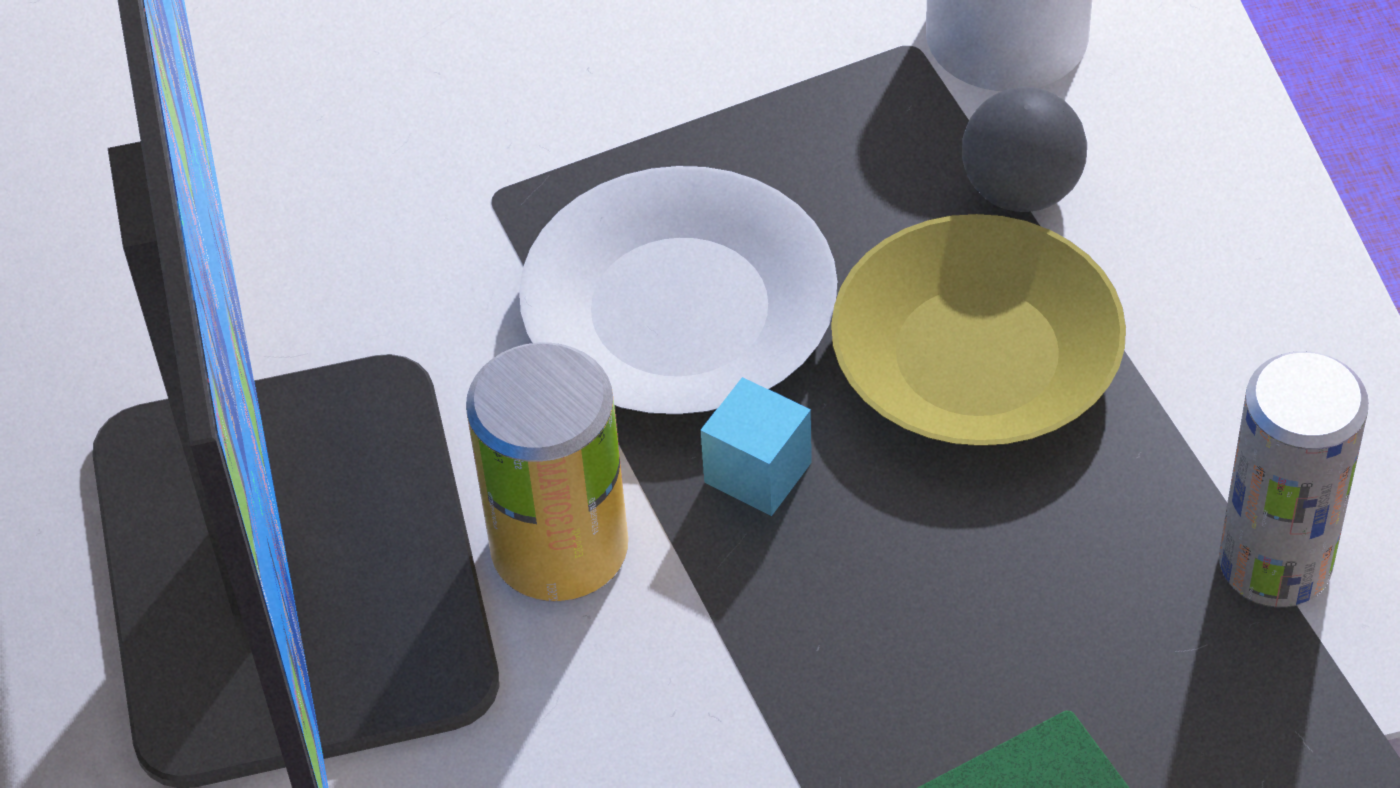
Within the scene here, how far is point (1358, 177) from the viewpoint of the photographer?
2.689 metres

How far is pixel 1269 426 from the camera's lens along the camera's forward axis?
1.326m

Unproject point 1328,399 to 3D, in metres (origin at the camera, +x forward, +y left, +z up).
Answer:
(1.331, -0.273, -0.002)

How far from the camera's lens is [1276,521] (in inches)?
53.89

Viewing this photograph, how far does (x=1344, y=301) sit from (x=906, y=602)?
285 mm

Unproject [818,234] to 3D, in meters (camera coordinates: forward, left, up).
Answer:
(1.548, -0.060, 0.081)

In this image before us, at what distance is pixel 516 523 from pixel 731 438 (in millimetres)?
117

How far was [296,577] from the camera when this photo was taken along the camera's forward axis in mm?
1448

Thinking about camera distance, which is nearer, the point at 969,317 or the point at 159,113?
the point at 159,113

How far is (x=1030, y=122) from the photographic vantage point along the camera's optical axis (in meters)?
1.531

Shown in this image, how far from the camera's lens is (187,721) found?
4.602 feet

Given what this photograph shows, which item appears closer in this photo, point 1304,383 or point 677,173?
point 1304,383

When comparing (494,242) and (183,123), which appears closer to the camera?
(183,123)

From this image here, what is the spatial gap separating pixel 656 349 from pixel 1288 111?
14.36 inches

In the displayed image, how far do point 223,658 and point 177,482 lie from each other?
106mm

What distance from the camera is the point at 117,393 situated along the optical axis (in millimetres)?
1532

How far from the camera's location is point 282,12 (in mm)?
1687
